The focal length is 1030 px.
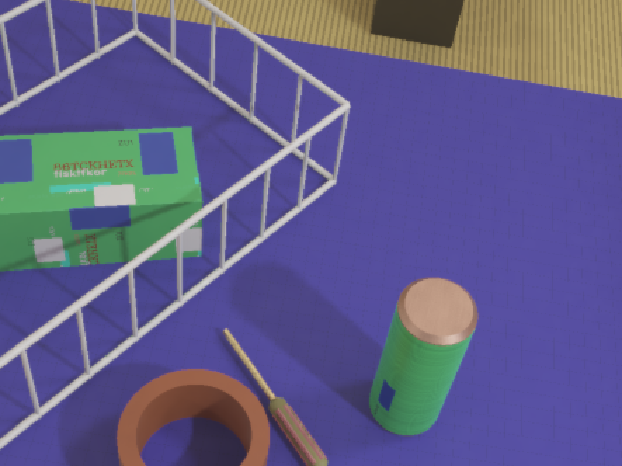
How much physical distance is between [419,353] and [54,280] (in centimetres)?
30.7

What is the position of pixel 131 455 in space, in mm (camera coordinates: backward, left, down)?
(-665, 117, 144)

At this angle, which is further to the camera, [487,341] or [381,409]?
[487,341]

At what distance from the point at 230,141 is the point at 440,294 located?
0.31 metres

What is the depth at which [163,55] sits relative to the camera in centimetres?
96.0

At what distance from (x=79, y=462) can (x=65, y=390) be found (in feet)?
0.18

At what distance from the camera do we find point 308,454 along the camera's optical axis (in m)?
0.71

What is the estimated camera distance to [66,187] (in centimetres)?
76.8

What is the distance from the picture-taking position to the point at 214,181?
2.882ft

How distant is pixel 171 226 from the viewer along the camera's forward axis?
79.2 centimetres

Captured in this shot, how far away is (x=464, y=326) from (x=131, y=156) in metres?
0.30

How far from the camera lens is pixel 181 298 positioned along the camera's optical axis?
2.591 feet

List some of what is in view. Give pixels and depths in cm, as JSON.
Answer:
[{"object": "screwdriver", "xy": [285, 417], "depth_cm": 73.1}, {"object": "box", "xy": [76, 197], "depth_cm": 76.4}]

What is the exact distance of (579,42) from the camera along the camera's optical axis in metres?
2.08

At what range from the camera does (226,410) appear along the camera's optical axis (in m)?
0.72

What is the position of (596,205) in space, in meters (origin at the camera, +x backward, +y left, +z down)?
(-0.907, -0.253, -0.025)
